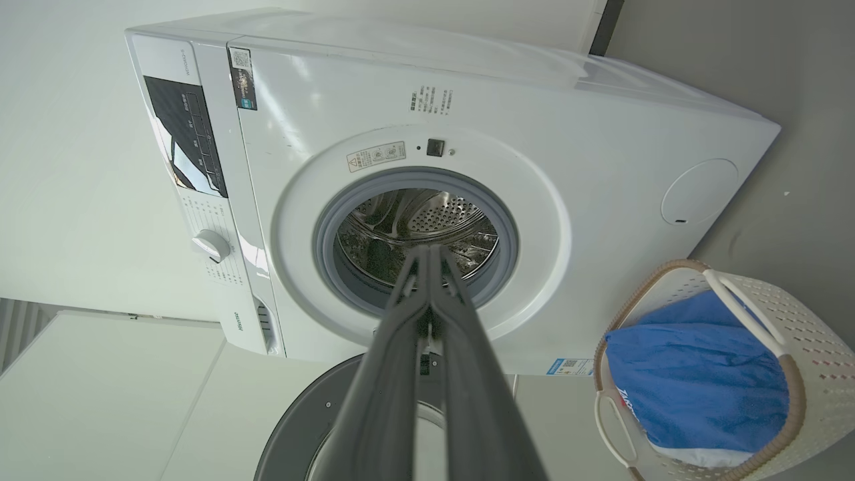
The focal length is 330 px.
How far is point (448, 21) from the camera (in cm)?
84.5
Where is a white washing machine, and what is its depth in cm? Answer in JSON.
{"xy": [366, 137], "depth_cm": 42.0}
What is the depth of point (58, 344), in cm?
123.3
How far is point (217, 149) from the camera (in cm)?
41.9
